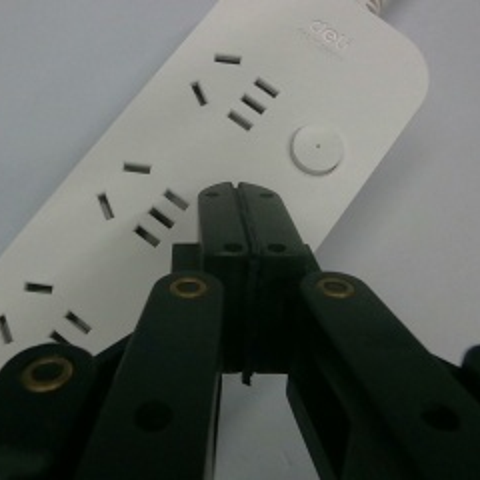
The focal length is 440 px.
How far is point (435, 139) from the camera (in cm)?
15.9
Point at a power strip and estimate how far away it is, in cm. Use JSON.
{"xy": [179, 191], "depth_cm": 11.9}
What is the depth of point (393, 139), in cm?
12.3
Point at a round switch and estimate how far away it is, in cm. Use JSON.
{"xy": [317, 149], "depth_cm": 12.0}
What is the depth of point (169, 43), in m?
0.16
